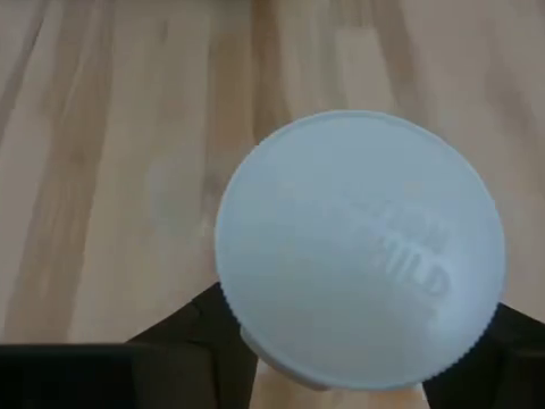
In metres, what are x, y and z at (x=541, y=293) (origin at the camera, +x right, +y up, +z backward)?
(0.196, -0.065, -0.254)

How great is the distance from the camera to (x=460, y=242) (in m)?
0.061

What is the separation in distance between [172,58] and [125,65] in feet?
0.147

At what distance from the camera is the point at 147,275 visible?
0.274 meters

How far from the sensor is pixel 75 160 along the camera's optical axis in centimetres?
31.9

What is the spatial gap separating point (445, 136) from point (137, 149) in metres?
0.268

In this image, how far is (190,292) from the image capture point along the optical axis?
0.267 m

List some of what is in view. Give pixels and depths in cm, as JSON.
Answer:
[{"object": "white cap", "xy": [360, 250], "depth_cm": 6.1}]

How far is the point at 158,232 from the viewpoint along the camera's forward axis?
28.8 cm

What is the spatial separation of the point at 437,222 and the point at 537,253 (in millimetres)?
271

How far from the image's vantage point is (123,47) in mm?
377

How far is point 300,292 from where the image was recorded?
0.060m

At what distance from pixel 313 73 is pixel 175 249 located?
0.208m

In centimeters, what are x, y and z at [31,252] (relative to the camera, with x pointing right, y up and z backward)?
(-18.0, -3.6, -28.6)

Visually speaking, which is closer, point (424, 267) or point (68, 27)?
point (424, 267)

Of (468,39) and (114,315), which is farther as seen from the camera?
(468,39)

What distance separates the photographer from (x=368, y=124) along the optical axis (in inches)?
2.70

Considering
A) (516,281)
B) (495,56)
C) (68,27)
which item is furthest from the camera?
(68,27)
